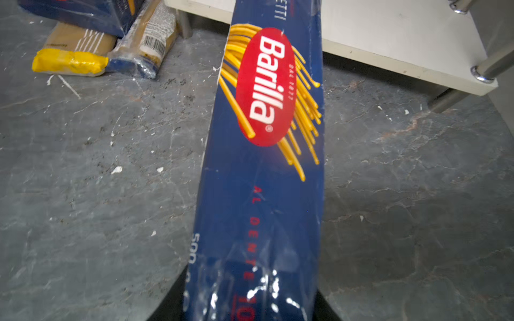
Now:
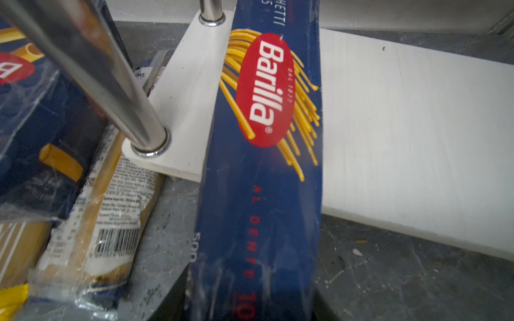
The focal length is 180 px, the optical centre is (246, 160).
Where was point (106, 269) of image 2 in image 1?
[150, 53]
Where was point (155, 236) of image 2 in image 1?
[172, 58]
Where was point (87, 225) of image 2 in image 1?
[139, 33]
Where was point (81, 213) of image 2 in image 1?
[135, 29]
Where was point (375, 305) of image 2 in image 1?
hidden
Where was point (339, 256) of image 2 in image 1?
hidden
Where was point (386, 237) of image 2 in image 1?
hidden
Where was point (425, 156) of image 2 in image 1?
[320, 13]
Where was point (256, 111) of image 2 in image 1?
moved
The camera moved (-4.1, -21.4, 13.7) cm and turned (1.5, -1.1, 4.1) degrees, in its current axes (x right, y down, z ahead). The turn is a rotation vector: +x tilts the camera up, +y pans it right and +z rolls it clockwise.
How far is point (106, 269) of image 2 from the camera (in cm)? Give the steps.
Same point in image 1: (150, 53)
Lens distortion: small, but non-square pixels can throw off triangulation
Estimated depth ≈ 14.0 cm
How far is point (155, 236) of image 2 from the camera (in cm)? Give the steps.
Same point in image 1: (172, 58)
Lens distortion: small, but non-square pixels can throw off triangulation
Estimated depth ≈ 17.5 cm
